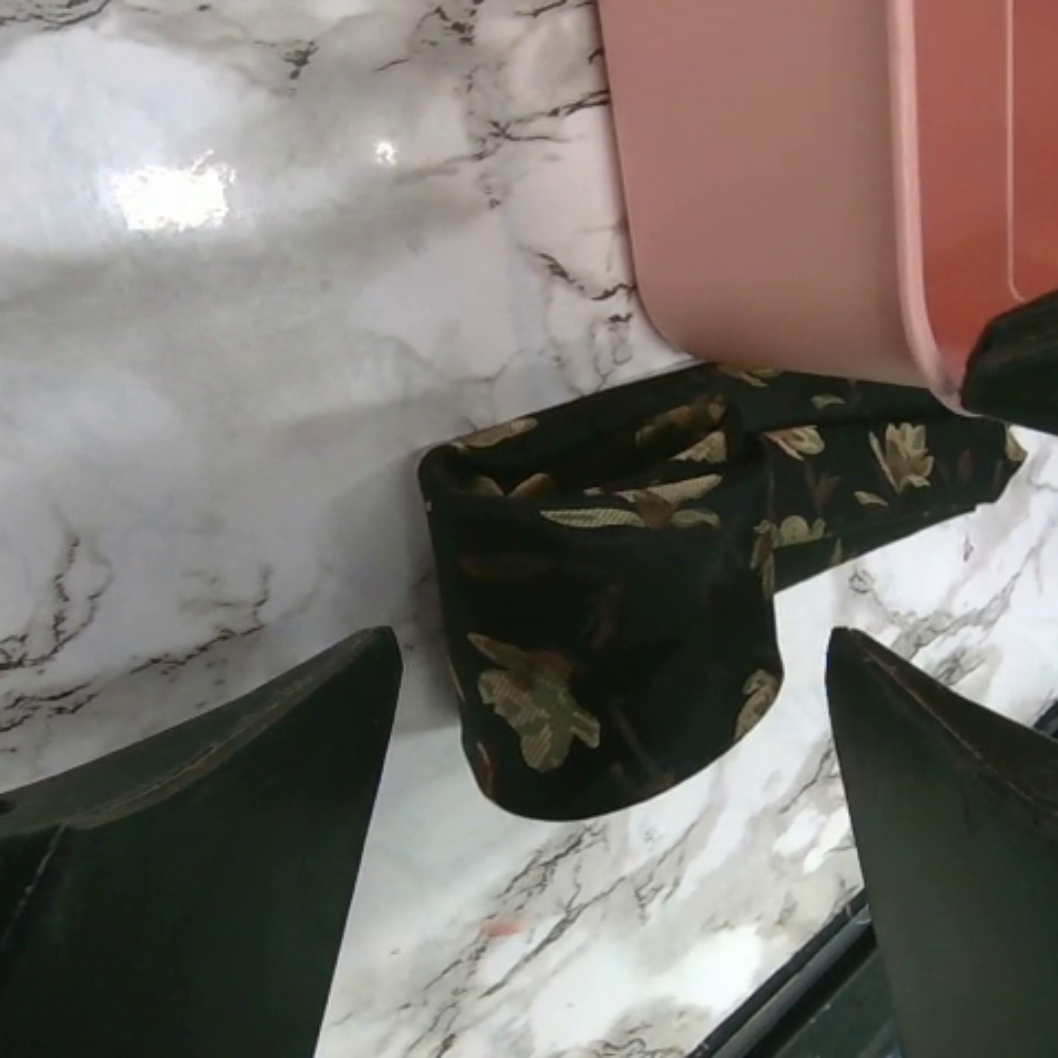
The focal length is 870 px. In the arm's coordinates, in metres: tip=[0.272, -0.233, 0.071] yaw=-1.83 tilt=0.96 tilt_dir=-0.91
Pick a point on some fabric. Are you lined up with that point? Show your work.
Fabric: at (620, 530)
Spot straight below the gripper: (597, 645)
Offset right in the picture ≈ 0.003 m
Offset up in the picture ≈ 0.020 m
Picture right, in the arm's axes = (cos(yaw), sin(yaw)) = (cos(-1.83), sin(-1.83)) = (-0.256, -0.967)
Picture up, in the arm's axes = (-sin(yaw), cos(yaw)) = (0.967, -0.256)
Move = offset right * picture right + offset up * picture up = 0.003 * (-0.256, -0.967) + 0.020 * (0.967, -0.256) = (0.019, -0.008) m
Goal = tip + move = (0.272, -0.233) + (0.019, -0.008) = (0.291, -0.241) m
Distance to move = sqrt(0.019^2 + (-0.008)^2) = 0.021 m
Lined up (within 0.02 m)? 0.021 >= 0.02, so no
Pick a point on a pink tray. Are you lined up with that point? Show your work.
Pink tray: at (854, 175)
Spot straight below the gripper: (597, 645)
Offset right in the picture ≈ 0.038 m
Offset up in the picture ≈ 0.079 m
Picture right, in the arm's axes = (cos(yaw), sin(yaw)) = (cos(-1.83), sin(-1.83)) = (-0.256, -0.967)
Picture up, in the arm's axes = (-sin(yaw), cos(yaw)) = (0.967, -0.256)
Move = offset right * picture right + offset up * picture up = 0.038 * (-0.256, -0.967) + 0.079 * (0.967, -0.256) = (0.067, -0.057) m
Goal = tip + move = (0.272, -0.233) + (0.067, -0.057) = (0.339, -0.290) m
Distance to move = sqrt(0.067^2 + (-0.057)^2) = 0.088 m
Lined up (within 0.02 m)? 0.088 >= 0.02, so no
